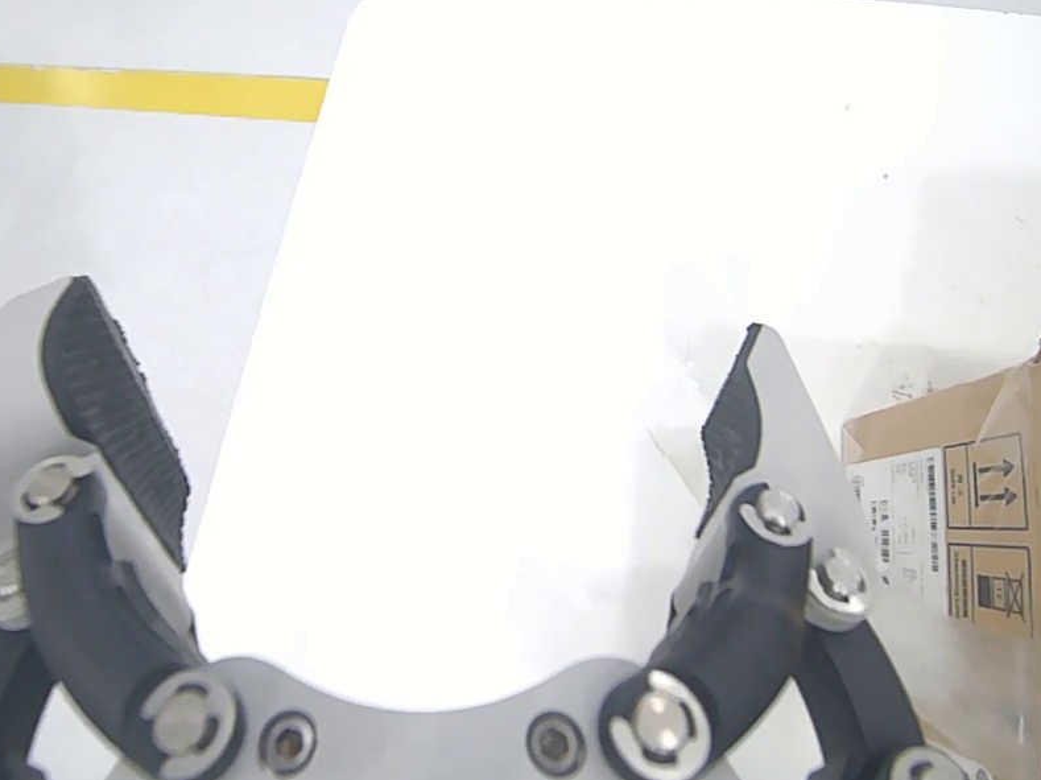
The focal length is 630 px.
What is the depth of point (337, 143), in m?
0.472
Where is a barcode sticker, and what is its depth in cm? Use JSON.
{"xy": [895, 488], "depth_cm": 28.5}
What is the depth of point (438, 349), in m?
0.409
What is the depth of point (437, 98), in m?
0.469
